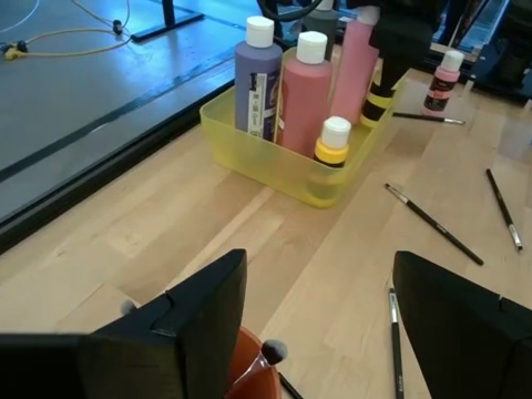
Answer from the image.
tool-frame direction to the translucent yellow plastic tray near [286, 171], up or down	down
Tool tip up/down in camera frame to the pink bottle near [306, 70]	up
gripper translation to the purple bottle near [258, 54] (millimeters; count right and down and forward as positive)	(-39, -73, 291)
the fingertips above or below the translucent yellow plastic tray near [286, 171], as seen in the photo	below
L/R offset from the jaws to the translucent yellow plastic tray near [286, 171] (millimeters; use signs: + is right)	-11
